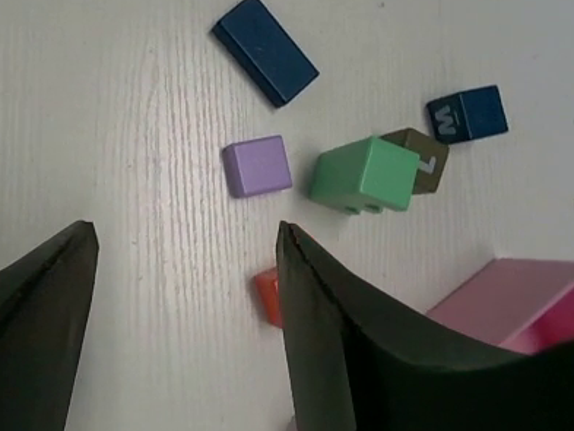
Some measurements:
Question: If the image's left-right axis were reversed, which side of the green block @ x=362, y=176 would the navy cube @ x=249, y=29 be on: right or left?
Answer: right

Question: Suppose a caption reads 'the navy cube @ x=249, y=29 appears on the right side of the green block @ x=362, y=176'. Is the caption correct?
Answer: no

